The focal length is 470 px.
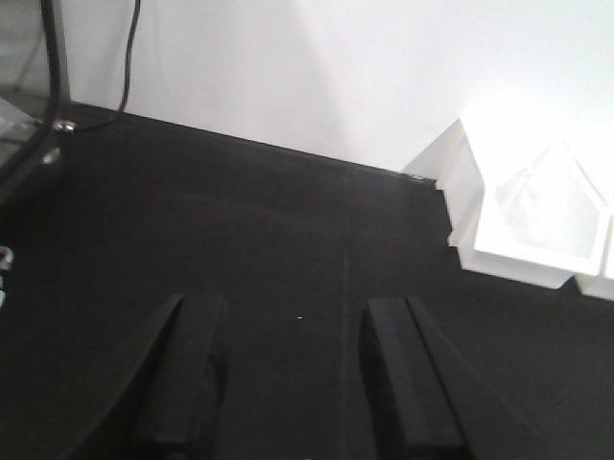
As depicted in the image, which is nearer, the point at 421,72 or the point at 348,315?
the point at 348,315

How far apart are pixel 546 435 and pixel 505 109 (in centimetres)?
44.2

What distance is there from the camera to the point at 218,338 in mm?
97

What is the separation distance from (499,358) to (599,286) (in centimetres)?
20.3

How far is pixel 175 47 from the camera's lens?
685mm

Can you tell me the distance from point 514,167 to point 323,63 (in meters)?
0.328

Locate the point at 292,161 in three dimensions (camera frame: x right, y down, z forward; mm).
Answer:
(-8, -74, 736)

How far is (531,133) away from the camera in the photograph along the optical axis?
0.715 meters

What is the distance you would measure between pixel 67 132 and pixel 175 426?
24.41 inches

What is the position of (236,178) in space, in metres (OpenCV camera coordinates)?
(-0.086, -0.043, 0.673)

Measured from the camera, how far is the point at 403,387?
8.3cm

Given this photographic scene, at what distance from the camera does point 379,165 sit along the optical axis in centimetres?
77.1

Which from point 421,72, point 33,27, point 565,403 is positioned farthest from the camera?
point 421,72

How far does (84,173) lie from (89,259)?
15.6cm

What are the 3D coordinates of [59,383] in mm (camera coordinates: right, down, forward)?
(-199, 147, 401)

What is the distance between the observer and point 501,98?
68.8cm

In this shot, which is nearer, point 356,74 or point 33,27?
point 33,27

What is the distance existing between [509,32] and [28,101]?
0.608 meters

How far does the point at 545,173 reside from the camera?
69.5 centimetres

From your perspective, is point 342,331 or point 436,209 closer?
point 342,331

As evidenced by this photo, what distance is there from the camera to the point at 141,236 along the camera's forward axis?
551mm

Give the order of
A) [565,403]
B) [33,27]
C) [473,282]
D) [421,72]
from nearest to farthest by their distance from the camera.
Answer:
[565,403] → [33,27] → [473,282] → [421,72]

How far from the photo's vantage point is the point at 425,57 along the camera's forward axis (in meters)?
0.663
